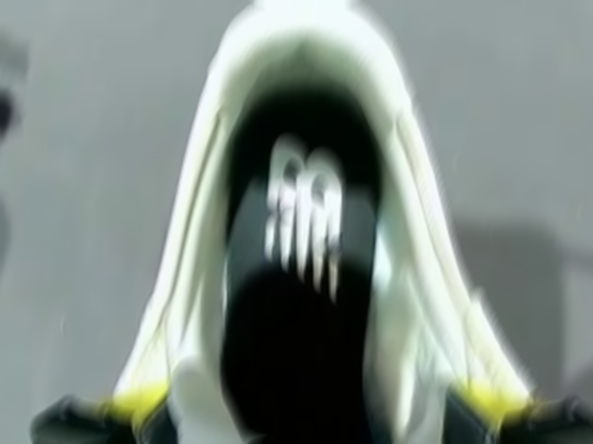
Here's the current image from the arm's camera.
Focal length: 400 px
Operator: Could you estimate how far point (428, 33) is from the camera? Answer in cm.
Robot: About 21.2 cm
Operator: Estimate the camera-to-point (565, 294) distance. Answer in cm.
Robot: About 19.5 cm
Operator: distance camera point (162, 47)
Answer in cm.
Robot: About 21.3 cm
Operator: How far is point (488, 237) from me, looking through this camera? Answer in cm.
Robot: About 19.9 cm
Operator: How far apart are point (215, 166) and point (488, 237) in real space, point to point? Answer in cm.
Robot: About 15.4 cm
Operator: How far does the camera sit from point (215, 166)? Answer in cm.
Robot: About 12.0 cm
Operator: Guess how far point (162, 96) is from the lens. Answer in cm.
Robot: About 20.9 cm
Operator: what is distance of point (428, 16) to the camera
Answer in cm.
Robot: About 21.3 cm
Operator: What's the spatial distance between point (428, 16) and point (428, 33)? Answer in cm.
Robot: About 1.3 cm
